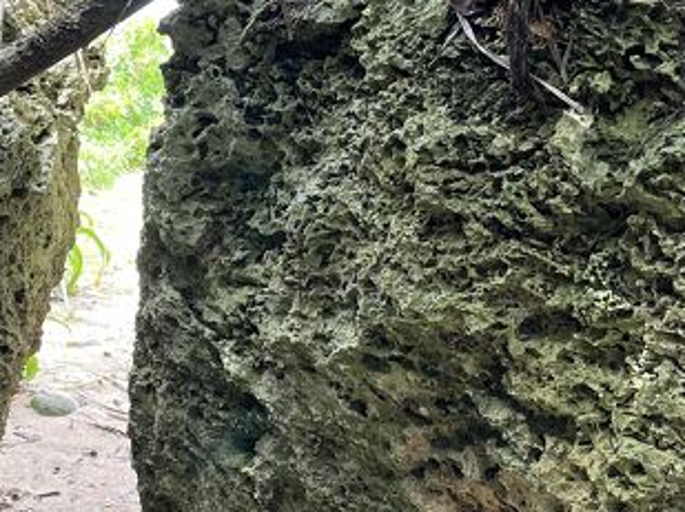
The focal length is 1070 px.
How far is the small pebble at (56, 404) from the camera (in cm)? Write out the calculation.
Endpoints: (29, 404), (77, 405)
Actual span ~ 19.0 cm
Span in pixels = sqrt((77 - 29)**2 + (405 - 404)**2) = 48 px
Distance = focal length * actual span / span in pixels = 1070 * 19.0 / 48 = 423.5 cm
